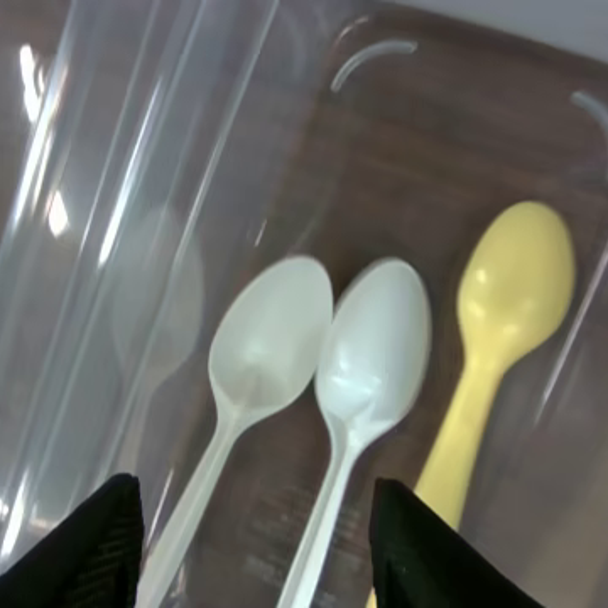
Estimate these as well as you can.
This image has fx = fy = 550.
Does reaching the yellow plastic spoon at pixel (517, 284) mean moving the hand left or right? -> right
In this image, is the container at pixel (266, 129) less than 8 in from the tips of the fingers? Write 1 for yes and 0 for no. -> 1
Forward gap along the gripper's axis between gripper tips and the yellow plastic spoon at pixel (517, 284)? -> around 8.7 cm
